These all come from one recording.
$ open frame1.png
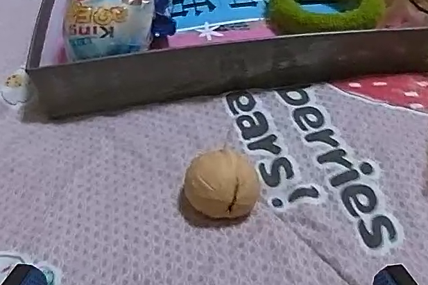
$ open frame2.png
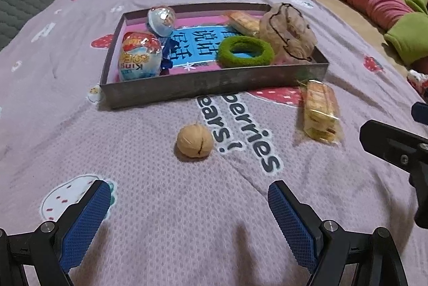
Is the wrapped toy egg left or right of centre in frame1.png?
left

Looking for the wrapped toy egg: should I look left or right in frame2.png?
left

